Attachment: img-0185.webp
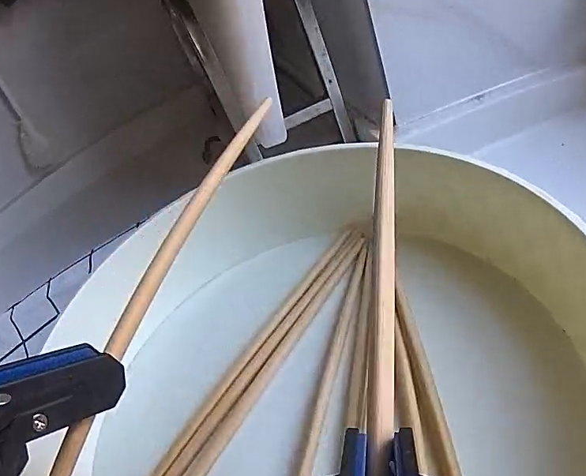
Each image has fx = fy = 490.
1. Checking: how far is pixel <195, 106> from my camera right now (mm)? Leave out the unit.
533
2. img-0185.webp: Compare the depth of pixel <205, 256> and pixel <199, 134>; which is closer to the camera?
pixel <205, 256>
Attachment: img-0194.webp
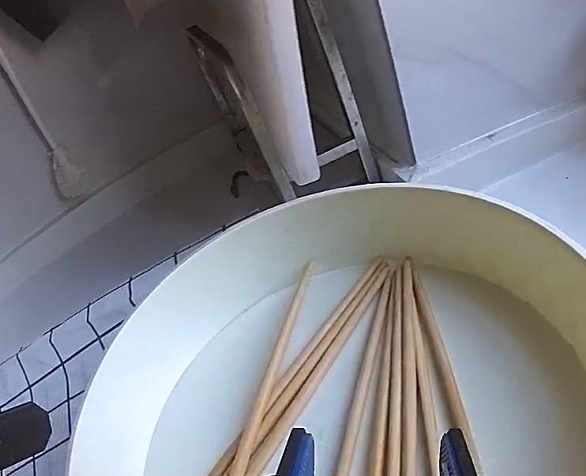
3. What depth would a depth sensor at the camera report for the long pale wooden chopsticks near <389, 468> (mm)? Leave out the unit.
209
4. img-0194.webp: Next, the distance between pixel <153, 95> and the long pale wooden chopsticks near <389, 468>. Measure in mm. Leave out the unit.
464
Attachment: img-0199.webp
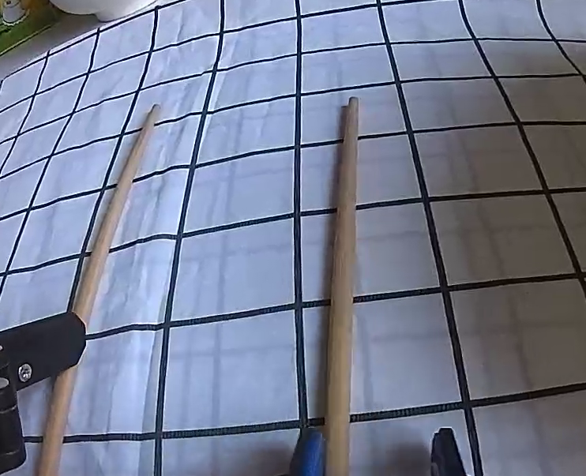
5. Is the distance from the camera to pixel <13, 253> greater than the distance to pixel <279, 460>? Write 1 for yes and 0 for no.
1
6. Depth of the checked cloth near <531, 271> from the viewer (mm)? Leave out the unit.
146
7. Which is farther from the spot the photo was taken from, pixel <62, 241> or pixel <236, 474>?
pixel <62, 241>
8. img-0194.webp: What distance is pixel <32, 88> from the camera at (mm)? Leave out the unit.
465
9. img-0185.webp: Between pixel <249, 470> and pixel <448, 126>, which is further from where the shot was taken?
pixel <448, 126>
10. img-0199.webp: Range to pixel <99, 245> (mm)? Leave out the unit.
190
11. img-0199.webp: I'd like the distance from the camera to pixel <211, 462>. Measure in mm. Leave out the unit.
130
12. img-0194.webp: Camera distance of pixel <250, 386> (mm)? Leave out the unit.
284
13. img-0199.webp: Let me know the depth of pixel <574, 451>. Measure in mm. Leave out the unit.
108
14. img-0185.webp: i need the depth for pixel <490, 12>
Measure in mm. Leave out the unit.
295
